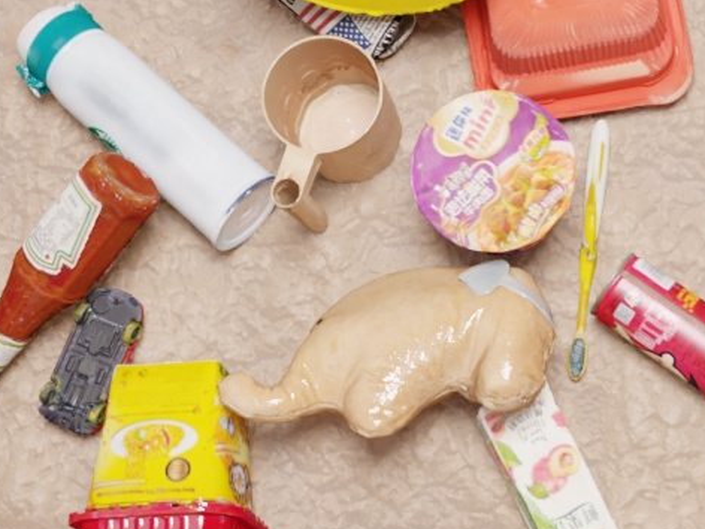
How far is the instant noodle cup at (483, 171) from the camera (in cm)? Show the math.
Opposite edges: (410, 171), (576, 171)
Real size ≈ 11.6 cm
Size in the image = 576 − 410 = 166 px
Focal length ≈ 1370 px
Distance from the camera = focal length × real size / size in the image = 1370 × 11.6 / 166 = 95.7 cm
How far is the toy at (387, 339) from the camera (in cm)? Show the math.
Opposite edges: (219, 390), (553, 322)
Real size ≈ 23.1 cm
Size in the image = √((553 − 219)² + (390 − 322)²) = 341 px
Distance from the camera = focal length × real size / size in the image = 1370 × 23.1 / 341 = 92.8 cm
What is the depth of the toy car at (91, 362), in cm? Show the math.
Opposite edges: (123, 290), (62, 429)
Real size ≈ 10.9 cm
Size in the image = √((123 − 62)² + (429 − 290)²) = 152 px
Distance from the camera = focal length × real size / size in the image = 1370 × 10.9 / 152 = 98.2 cm
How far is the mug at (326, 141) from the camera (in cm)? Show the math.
Opposite edges: (321, 35), (321, 232)
Real size ≈ 14.0 cm
Size in the image = 232 − 35 = 197 px
Distance from the camera = focal length × real size / size in the image = 1370 × 14.0 / 197 = 97.4 cm
